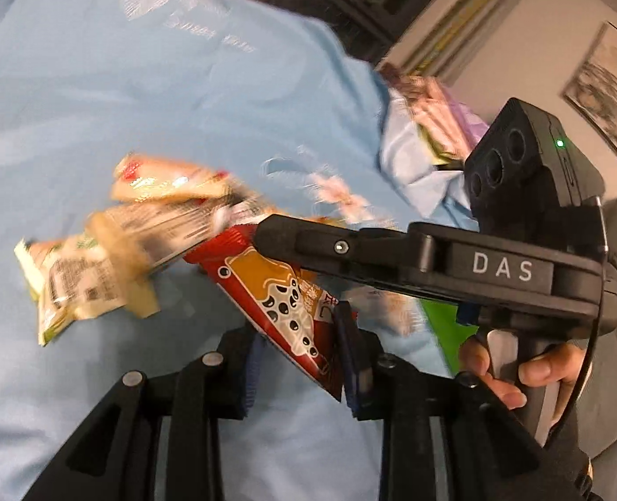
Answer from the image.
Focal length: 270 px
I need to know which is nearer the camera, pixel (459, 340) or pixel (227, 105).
pixel (459, 340)
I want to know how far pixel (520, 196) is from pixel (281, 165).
approx. 313mm
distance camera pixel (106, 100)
approx. 227mm
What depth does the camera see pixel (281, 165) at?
approx. 364mm
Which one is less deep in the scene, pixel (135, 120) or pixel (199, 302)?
pixel (199, 302)
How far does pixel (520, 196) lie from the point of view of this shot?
approx. 99mm
